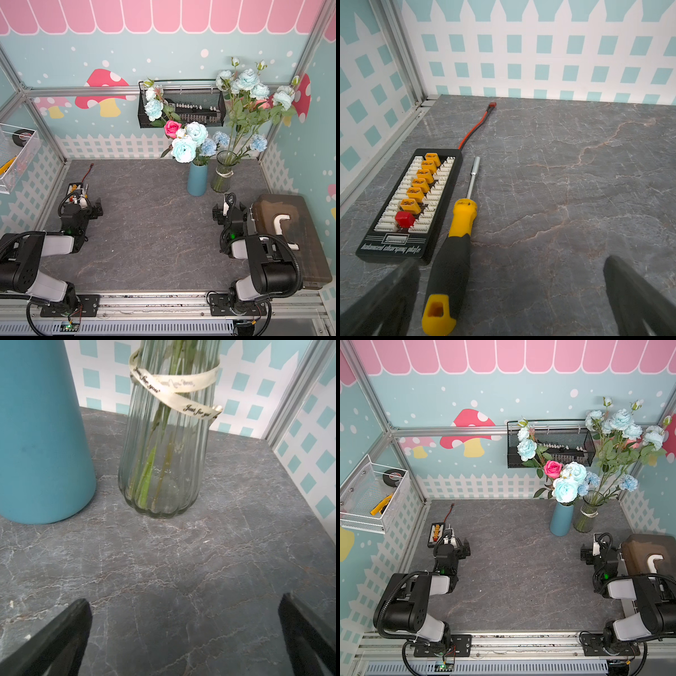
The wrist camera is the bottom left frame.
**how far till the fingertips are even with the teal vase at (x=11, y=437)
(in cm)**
Approximately 8.5 cm

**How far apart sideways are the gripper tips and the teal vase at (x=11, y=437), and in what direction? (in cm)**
Left by 12.9 cm

